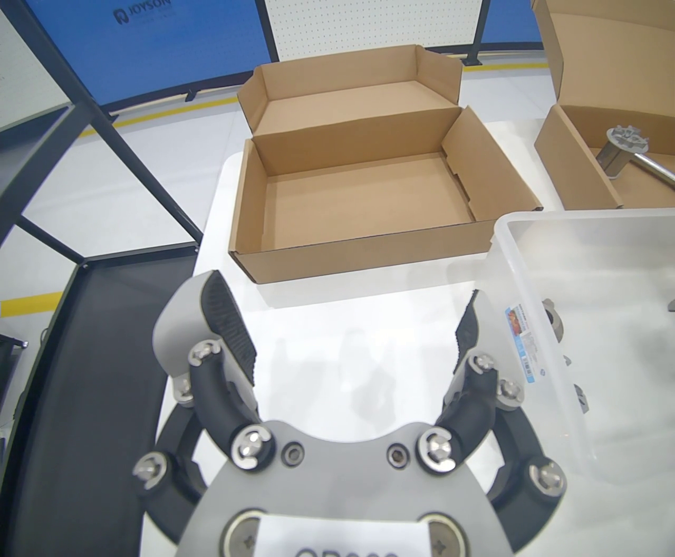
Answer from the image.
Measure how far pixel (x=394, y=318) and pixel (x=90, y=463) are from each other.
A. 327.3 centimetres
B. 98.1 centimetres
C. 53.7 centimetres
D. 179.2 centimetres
C
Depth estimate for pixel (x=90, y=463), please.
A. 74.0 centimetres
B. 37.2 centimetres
B
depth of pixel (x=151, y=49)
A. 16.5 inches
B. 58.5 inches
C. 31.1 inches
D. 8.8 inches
B
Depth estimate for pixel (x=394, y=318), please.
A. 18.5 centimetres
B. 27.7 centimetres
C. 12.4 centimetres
B
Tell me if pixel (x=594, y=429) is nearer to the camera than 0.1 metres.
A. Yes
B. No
B
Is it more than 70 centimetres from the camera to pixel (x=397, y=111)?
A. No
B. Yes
A
